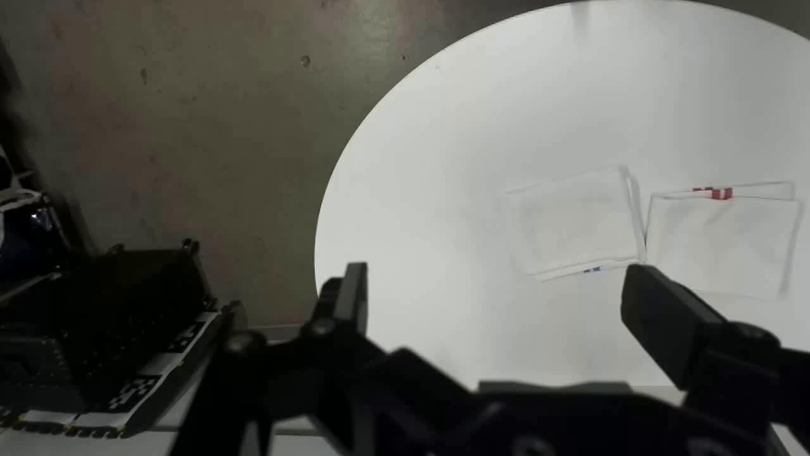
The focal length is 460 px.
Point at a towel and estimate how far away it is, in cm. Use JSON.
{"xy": [574, 220], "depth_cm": 71.8}
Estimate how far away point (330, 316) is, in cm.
12.2
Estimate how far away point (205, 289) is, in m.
2.193
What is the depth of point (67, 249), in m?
2.159
